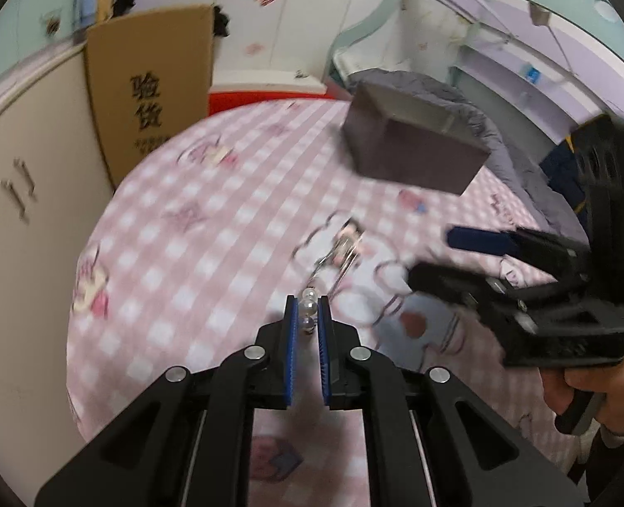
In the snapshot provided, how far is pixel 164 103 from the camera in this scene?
0.664 m

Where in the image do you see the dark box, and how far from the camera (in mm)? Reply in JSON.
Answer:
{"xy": [414, 138], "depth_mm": 194}

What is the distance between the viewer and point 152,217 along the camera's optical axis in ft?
0.493

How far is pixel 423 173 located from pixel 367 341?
0.176 m

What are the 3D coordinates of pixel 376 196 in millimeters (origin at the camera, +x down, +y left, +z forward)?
(-49, -57, 216)

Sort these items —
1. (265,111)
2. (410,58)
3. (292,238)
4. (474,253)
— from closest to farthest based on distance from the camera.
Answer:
(292,238), (474,253), (265,111), (410,58)

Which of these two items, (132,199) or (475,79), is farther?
(475,79)

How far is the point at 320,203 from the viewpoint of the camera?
19.5cm

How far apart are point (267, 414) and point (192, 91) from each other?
93.6cm

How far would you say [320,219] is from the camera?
0.608 ft

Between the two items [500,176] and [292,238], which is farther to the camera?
[500,176]

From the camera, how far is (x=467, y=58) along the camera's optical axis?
135.7 centimetres

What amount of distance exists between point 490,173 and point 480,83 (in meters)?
1.922

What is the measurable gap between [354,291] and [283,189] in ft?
0.312

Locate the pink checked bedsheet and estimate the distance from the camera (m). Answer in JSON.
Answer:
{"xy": [206, 250], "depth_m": 0.148}

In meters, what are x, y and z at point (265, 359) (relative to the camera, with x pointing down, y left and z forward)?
(0.035, 0.015, 0.078)

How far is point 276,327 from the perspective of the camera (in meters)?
0.097

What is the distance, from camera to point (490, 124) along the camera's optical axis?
2.691ft

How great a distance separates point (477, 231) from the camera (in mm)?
158
